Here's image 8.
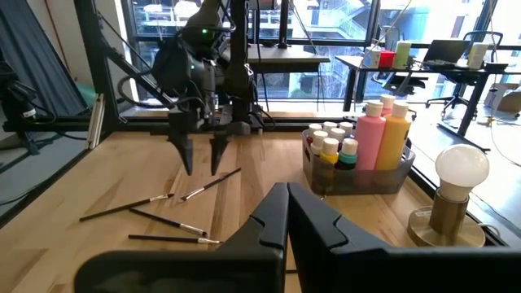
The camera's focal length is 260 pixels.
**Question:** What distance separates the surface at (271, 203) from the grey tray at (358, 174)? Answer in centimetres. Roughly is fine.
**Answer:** Around 43 cm.

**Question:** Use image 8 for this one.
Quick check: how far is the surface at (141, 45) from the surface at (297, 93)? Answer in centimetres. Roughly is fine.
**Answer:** Around 213 cm.

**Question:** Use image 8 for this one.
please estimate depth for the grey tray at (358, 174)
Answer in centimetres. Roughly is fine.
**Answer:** Around 48 cm.

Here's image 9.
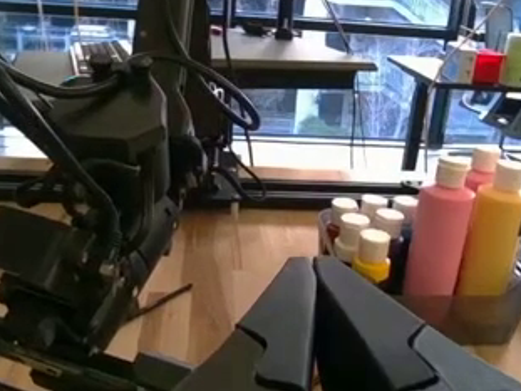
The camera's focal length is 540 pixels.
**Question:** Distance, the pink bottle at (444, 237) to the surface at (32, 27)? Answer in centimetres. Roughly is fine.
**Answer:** Around 356 cm.

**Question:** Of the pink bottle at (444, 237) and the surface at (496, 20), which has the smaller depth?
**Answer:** The pink bottle at (444, 237).

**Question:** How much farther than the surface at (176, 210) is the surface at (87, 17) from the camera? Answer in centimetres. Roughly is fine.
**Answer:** Around 308 cm.

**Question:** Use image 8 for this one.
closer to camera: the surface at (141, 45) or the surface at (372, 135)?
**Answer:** The surface at (372, 135).

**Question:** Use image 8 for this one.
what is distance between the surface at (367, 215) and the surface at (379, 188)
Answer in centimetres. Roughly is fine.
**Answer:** Around 7 cm.

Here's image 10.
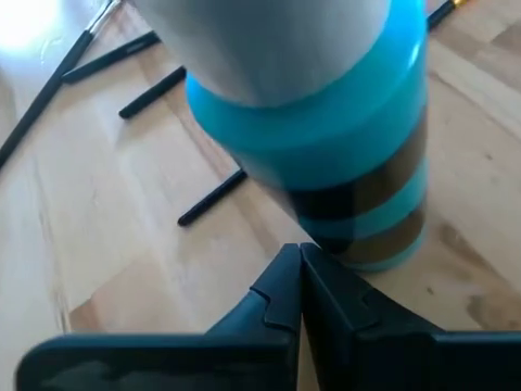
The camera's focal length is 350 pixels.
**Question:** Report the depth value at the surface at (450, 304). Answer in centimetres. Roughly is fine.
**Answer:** Around 9 cm.

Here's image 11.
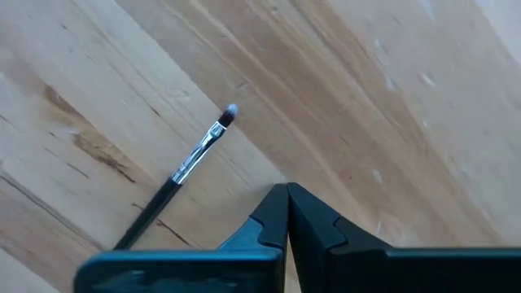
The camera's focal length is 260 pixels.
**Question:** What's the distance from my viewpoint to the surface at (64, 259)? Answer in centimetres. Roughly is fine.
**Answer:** Around 13 cm.

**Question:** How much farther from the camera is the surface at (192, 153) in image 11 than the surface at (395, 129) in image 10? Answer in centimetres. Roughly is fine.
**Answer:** 6 cm.

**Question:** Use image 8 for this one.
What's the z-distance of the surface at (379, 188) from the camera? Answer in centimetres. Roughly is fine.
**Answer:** Around 50 cm.

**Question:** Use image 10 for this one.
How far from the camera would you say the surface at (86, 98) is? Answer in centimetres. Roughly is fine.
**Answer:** Around 20 cm.

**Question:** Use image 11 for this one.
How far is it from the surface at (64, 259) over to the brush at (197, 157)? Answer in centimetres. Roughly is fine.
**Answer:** Around 9 cm.

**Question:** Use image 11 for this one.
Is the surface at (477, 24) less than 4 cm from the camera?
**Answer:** No.

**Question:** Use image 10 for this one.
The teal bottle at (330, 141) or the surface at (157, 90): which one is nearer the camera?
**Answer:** The teal bottle at (330, 141).

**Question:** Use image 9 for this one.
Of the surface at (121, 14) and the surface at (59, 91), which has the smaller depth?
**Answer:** The surface at (59, 91).

